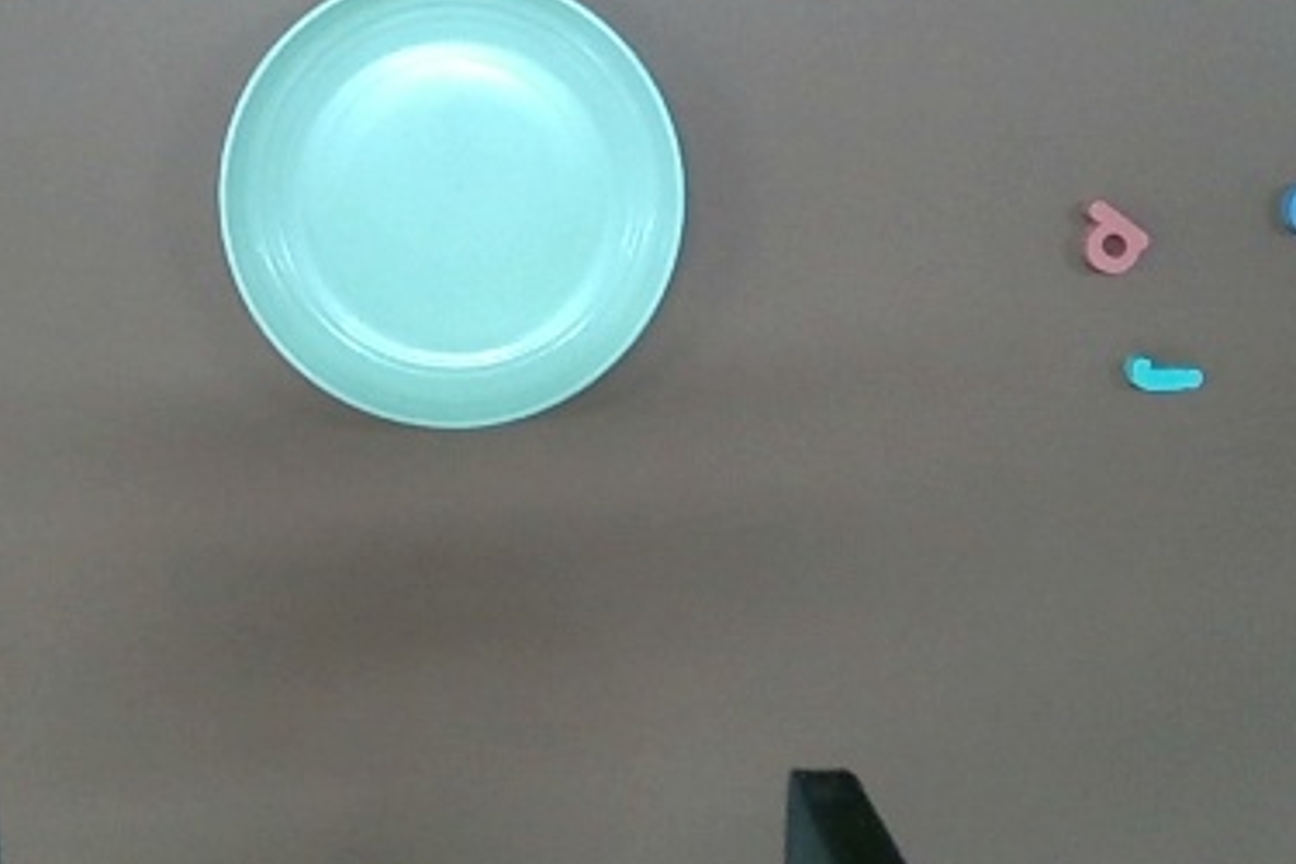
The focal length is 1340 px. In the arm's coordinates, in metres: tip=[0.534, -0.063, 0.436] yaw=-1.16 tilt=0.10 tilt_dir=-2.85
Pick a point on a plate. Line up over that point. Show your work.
Plate: at (451, 191)
Going straight down, the gripper lands at: (469, 253)
Error right in the image ≈ -0.007 m
Error up in the image ≈ 0.027 m
Image right, in the arm's axes = (cos(yaw), sin(yaw)) = (cos(-1.16), sin(-1.16)) = (0.399, -0.917)
Image up, in the arm's axes = (-sin(yaw), cos(yaw)) = (0.917, 0.399)
Move = error right * image right + error up * image up = -0.007 * (0.399, -0.917) + 0.027 * (0.917, 0.399) = (0.022, 0.017) m
Target = tip + move = (0.534, -0.063) + (0.022, 0.017) = (0.556, -0.046) m
Length of the move = sqrt(0.022^2 + 0.017^2) = 0.028 m
Lined up to begin with (within 0.02 m)? 0.028 >= 0.02, so no
